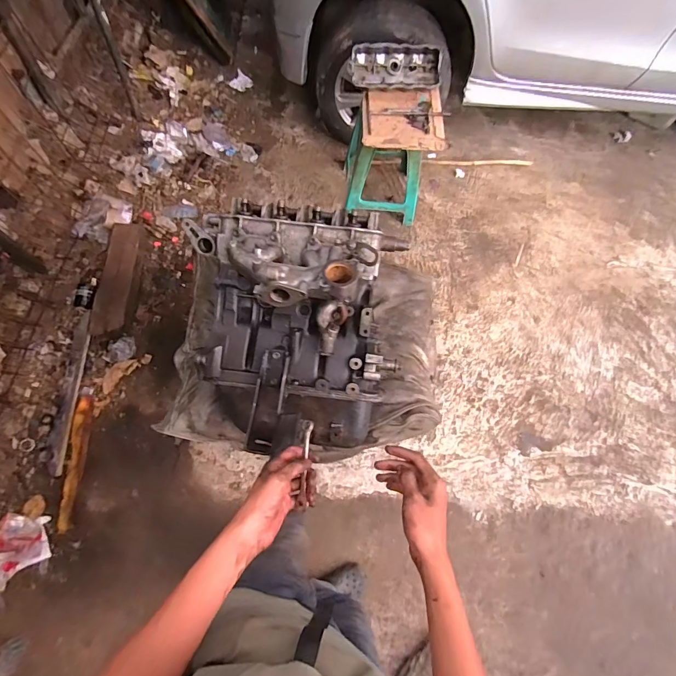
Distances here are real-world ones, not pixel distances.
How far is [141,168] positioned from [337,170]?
832mm

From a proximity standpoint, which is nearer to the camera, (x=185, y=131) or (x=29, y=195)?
(x=29, y=195)

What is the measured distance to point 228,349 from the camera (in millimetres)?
750

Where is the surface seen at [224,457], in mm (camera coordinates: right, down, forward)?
(-392, 411, 1326)

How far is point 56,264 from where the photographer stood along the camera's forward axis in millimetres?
1365

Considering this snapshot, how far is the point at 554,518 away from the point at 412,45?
170.8 centimetres

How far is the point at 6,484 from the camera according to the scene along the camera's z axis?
120.8 cm

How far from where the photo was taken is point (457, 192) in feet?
5.903

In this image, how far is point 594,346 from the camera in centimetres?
155.1

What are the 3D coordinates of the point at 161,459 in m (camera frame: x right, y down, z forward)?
(-0.616, 0.425, 1.340)

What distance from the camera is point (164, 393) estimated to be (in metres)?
1.415

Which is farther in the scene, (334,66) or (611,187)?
(611,187)

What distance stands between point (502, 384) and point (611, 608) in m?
0.764

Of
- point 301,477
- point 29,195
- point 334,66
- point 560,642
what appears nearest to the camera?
point 301,477

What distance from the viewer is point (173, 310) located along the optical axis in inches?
59.04

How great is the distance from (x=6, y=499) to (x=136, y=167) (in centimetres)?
128.3

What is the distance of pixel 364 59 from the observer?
1.355 metres

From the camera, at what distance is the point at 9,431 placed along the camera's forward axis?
1242 mm

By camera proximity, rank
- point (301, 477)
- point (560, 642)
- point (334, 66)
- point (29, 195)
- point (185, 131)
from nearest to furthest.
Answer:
point (301, 477)
point (560, 642)
point (29, 195)
point (334, 66)
point (185, 131)

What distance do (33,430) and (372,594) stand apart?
121.7cm

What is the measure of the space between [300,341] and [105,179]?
127.1 centimetres

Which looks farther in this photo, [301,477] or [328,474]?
[328,474]

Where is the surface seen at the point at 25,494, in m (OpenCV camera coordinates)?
(-1.000, 0.502, 1.230)
